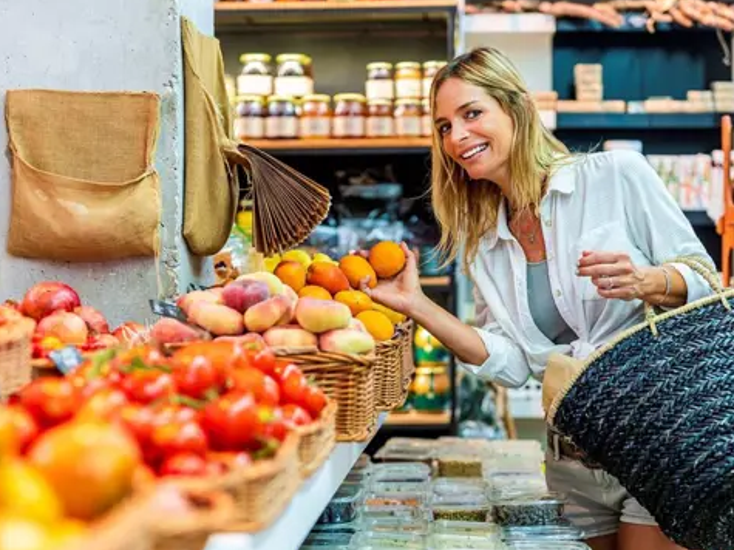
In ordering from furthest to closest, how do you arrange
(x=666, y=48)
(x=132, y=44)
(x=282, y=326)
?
(x=666, y=48)
(x=132, y=44)
(x=282, y=326)

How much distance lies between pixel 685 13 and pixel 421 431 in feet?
8.09

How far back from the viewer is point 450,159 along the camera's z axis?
2.83 metres

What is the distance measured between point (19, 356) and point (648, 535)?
157 centimetres

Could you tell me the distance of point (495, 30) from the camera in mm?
5697

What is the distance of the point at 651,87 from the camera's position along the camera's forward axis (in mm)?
6067

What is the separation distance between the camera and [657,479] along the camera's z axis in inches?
82.7

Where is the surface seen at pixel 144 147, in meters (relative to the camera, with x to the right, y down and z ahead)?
(-0.48, -0.28, 2.55)

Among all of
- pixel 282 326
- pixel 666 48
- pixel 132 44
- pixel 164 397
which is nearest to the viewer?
pixel 164 397

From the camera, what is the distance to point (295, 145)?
16.1 feet

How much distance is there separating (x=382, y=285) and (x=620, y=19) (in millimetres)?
3646

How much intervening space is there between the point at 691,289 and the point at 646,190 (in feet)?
1.05

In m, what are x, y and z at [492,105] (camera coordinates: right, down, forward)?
(0.28, -0.38, 2.64)

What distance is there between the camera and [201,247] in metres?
2.77

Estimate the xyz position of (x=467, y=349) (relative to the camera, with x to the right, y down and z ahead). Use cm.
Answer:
(22, 17, 260)

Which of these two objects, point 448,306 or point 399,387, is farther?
point 448,306

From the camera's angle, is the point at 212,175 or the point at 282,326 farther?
the point at 212,175

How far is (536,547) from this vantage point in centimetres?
230

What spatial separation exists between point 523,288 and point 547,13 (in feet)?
11.1

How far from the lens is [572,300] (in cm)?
263

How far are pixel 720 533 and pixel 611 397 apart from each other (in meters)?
0.37

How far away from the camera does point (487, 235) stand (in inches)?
110

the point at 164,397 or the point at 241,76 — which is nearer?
the point at 164,397
